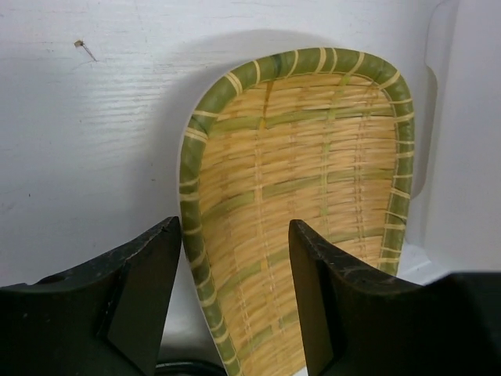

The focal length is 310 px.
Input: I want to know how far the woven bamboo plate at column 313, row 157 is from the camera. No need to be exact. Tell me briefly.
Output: That's 20 cm.
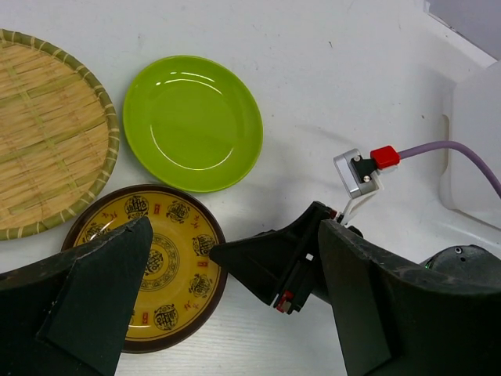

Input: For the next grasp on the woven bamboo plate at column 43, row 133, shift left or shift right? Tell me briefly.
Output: The woven bamboo plate at column 43, row 133? left.
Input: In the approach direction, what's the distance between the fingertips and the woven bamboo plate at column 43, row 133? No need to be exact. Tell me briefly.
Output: Around 13 cm forward.
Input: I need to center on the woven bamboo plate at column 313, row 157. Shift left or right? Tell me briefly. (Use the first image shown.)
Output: Pretty sure it's right.
